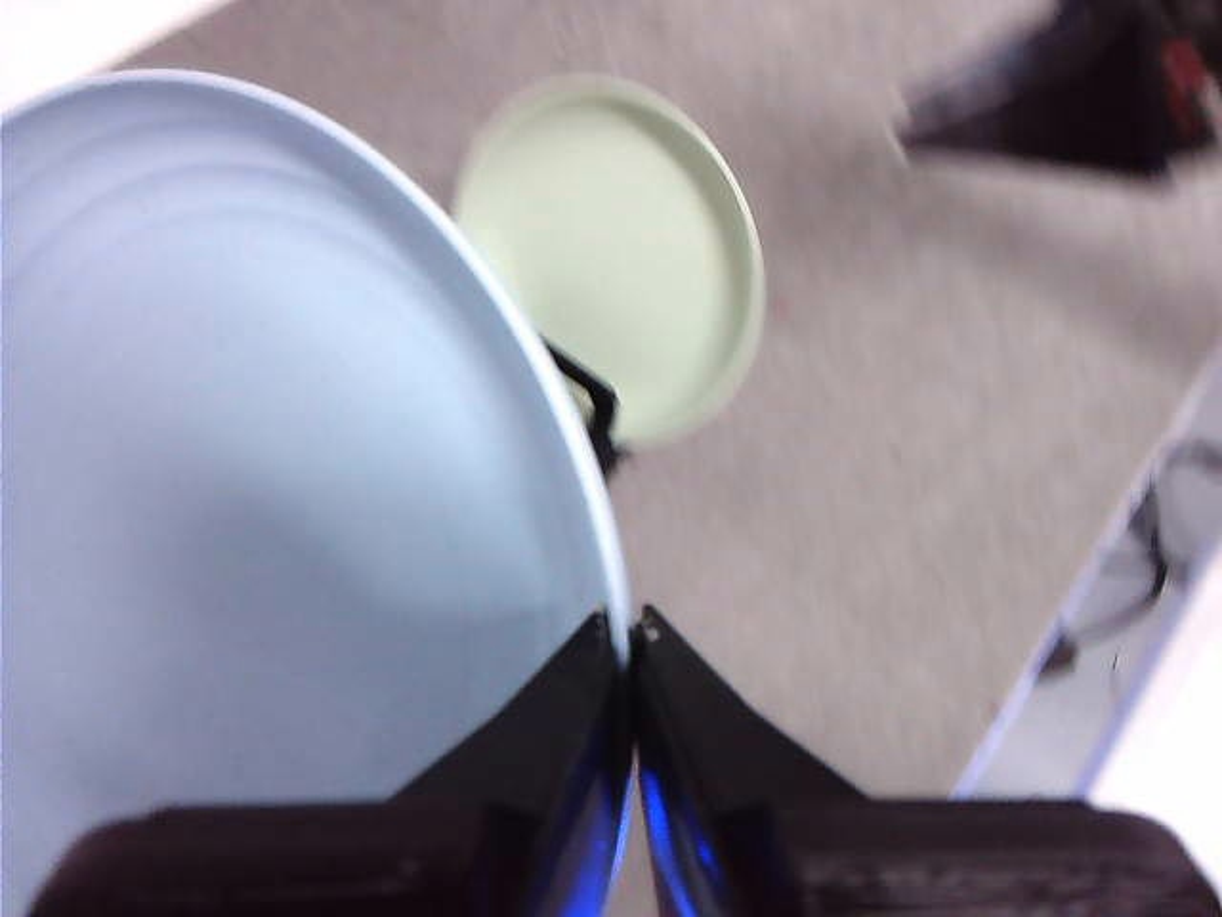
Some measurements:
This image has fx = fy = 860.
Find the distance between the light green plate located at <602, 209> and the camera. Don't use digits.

forty-eight centimetres

